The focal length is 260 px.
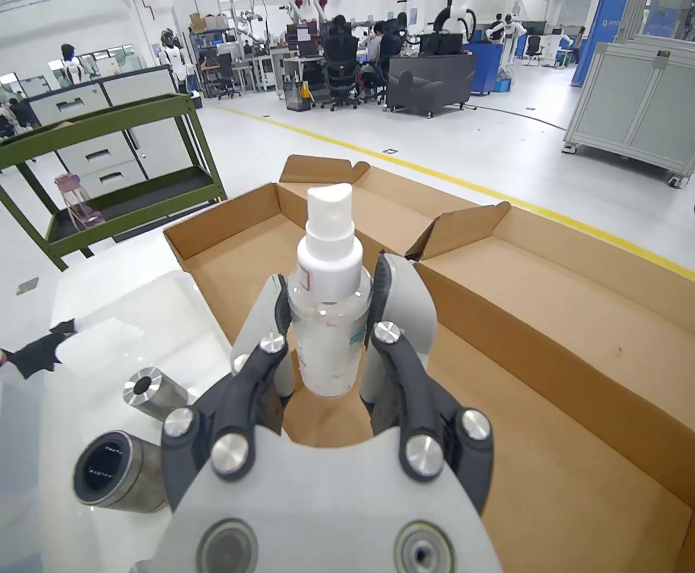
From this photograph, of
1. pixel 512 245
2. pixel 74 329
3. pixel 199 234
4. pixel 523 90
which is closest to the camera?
pixel 74 329

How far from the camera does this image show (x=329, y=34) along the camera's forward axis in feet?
9.919

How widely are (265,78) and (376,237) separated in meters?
6.035

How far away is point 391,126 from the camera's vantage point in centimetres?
274.4

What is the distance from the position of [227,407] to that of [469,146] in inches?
104.55

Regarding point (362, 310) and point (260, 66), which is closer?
point (362, 310)

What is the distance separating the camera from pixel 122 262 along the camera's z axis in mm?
476

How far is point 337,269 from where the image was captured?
0.094 meters

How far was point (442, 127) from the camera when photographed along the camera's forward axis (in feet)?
8.506

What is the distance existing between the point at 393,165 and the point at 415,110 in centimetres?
171.0

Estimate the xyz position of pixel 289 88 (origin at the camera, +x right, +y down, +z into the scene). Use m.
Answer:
(-0.732, -2.798, 3.759)

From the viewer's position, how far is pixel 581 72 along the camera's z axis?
3384mm

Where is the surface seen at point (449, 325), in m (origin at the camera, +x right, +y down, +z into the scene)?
(0.128, 0.057, 0.297)

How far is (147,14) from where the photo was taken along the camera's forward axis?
163.15 inches

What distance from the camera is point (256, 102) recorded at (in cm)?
446.7

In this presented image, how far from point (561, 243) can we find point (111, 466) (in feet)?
1.850

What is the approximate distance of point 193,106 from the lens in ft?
2.822

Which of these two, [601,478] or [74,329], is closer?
[601,478]

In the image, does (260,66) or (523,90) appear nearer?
(523,90)

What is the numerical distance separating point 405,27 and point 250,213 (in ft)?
12.526

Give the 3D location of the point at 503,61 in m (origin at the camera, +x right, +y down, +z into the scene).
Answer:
(2.305, -3.010, 3.354)

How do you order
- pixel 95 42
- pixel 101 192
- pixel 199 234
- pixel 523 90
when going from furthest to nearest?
1. pixel 95 42
2. pixel 523 90
3. pixel 101 192
4. pixel 199 234

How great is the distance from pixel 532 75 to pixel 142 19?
7021 mm
